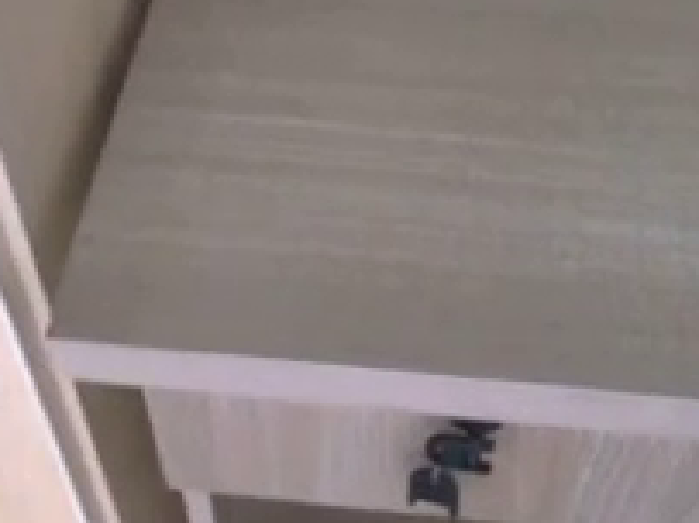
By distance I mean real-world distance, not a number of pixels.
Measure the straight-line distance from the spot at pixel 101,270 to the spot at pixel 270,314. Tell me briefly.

I get 0.072 m.

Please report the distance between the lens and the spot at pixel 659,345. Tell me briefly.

It's roughly 0.439 m from the lens.

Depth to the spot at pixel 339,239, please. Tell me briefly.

It's about 0.468 m away.

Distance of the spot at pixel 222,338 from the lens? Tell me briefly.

Approximately 0.434 m.

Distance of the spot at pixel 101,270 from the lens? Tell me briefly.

I'd estimate 0.455 m.

